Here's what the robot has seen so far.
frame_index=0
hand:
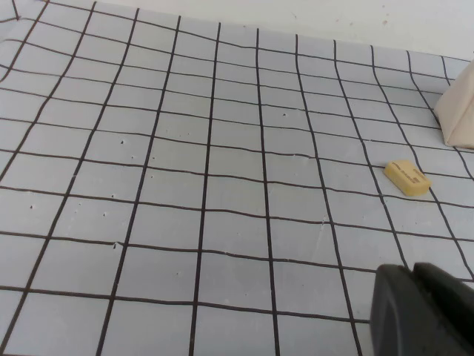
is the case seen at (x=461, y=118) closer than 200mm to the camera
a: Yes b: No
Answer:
b: No
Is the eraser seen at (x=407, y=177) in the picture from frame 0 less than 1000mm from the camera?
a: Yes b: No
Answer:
a: Yes
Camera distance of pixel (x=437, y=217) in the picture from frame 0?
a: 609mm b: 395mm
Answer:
b: 395mm
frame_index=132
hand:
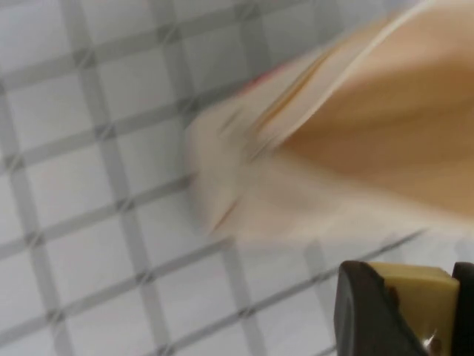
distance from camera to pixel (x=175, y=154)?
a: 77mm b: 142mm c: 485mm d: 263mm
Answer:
d: 263mm
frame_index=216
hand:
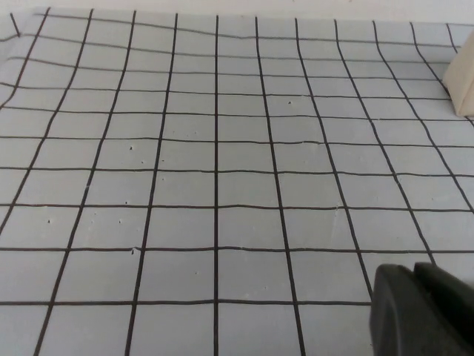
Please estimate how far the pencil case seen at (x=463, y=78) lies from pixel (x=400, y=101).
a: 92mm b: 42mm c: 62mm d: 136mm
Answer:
c: 62mm
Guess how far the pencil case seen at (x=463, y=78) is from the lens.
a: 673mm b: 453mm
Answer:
b: 453mm
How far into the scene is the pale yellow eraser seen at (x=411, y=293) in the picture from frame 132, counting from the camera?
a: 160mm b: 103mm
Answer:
b: 103mm
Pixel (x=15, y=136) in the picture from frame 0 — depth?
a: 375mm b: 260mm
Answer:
a: 375mm
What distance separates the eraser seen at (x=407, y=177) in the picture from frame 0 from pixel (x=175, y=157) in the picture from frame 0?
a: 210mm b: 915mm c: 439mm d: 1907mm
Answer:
a: 210mm
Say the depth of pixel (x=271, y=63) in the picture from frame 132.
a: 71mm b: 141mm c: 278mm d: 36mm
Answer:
c: 278mm
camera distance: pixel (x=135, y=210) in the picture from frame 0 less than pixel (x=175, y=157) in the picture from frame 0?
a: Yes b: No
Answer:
a: Yes
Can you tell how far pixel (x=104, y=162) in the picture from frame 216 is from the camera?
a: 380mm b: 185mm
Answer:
a: 380mm
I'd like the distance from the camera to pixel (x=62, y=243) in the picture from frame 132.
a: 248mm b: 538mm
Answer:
a: 248mm
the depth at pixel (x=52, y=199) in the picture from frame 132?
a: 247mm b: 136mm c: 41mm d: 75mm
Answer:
a: 247mm
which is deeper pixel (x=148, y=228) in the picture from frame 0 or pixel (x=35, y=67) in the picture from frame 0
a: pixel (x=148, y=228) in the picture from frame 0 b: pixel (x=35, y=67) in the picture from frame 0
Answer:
b: pixel (x=35, y=67) in the picture from frame 0
